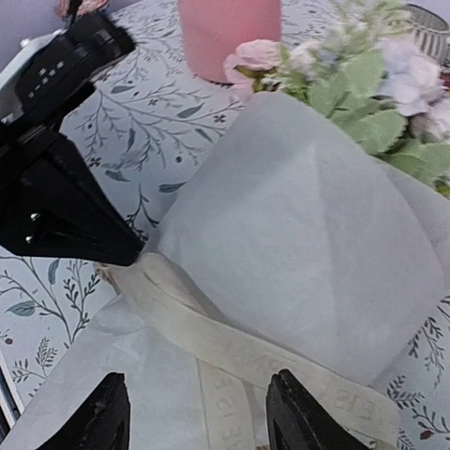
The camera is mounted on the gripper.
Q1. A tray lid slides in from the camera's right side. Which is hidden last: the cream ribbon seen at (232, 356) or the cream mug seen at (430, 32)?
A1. the cream ribbon

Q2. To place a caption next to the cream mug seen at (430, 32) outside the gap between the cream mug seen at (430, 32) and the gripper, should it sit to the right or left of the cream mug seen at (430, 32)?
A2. right

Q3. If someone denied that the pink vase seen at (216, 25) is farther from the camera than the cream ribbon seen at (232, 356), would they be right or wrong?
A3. wrong

